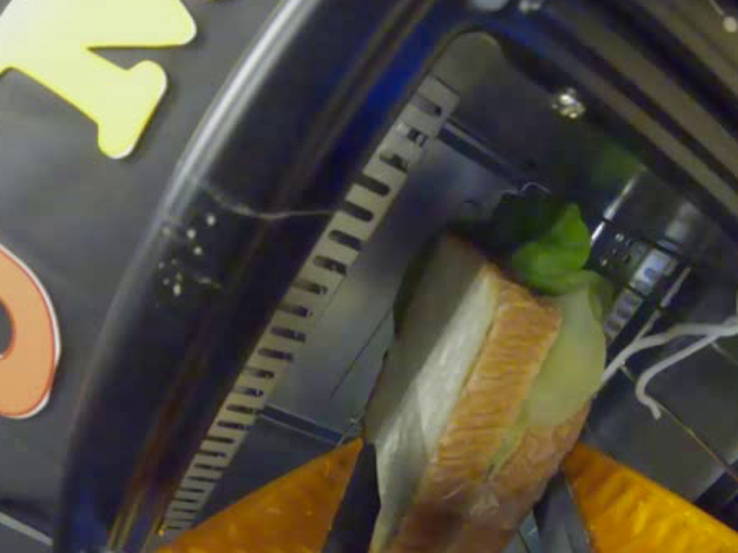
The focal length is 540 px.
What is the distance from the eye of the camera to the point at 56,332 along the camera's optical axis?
54.9 cm

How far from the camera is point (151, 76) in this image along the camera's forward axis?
1.557 ft

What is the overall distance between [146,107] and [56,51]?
16.2 centimetres

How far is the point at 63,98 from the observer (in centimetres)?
48.7

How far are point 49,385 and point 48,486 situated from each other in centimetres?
21.5

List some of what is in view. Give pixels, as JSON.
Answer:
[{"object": "white string", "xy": [701, 336]}, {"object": "sandwich", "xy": [472, 409]}, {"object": "black toaster oven", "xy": [316, 49]}]

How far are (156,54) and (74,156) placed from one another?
0.488 ft

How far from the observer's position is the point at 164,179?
0.497 meters

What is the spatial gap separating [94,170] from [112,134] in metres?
0.047

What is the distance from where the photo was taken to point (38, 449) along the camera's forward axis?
60.0 cm

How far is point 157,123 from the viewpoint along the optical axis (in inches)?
19.10

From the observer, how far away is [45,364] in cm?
56.2

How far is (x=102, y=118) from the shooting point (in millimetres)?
488

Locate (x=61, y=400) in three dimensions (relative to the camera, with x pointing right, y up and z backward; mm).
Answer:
(-390, -177, -574)

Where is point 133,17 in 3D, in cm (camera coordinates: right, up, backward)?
(-26.2, 30.1, -46.2)
